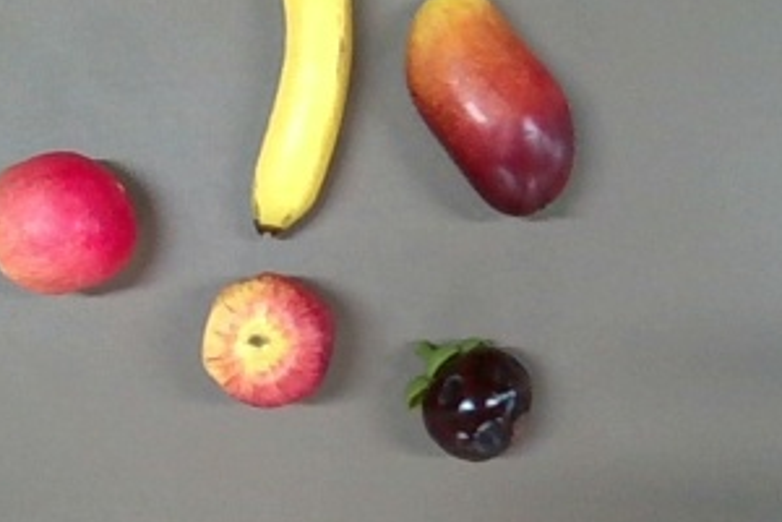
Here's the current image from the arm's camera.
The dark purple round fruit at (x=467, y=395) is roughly 63 millimetres across.
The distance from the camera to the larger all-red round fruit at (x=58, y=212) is 510 millimetres.
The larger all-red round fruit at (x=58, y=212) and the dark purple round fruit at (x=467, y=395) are 227 millimetres apart.
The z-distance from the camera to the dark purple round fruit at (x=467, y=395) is 516 millimetres.
